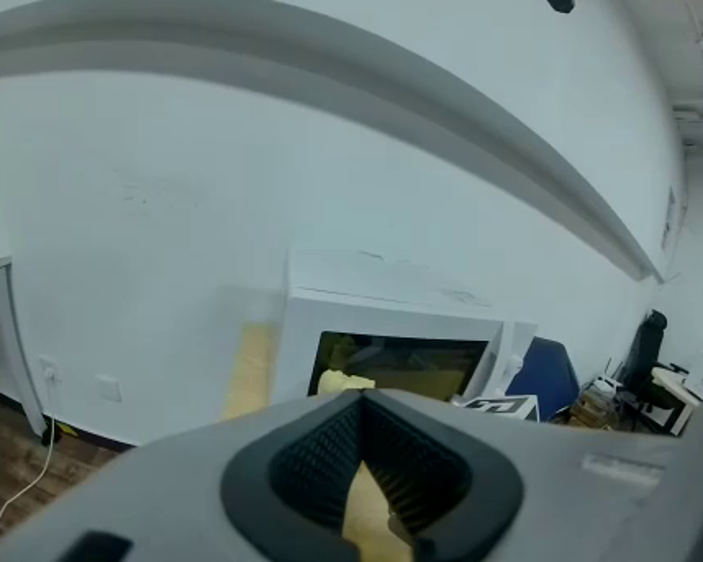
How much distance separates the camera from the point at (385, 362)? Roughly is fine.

Depth: 12in.

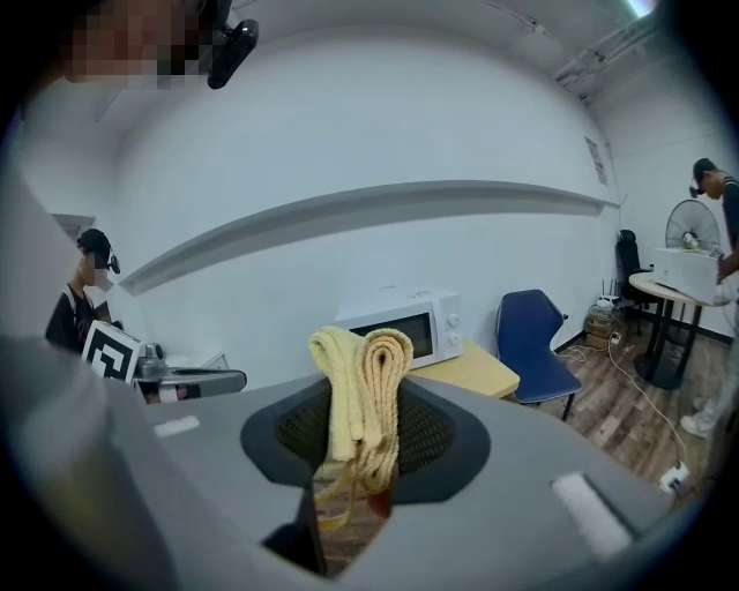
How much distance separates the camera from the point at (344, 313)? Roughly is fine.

Depth: 24in.

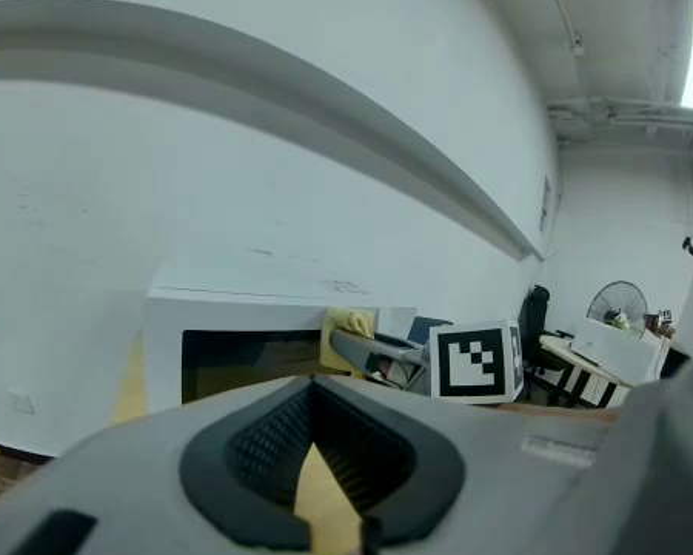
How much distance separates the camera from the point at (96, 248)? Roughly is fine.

Depth: 15in.

